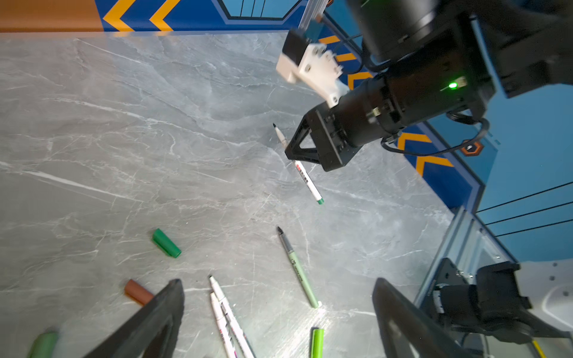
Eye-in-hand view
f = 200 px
Operator: Which way, rightward or leftward in the camera's view, must the lime-ended pen at (289, 249) be slid to knock into the green pen cap at (162, 240)?
Robot: leftward
Operator: If the lime-ended pen at (289, 249) got shoved toward the green pen cap at (162, 240), would it move to the right from the camera's view?
Robot: no
Operator: If the photo were rotated 90 degrees clockwise, which would be further right: the white pen at (239, 334) or the lime-ended pen at (289, 249)?
Robot: the lime-ended pen
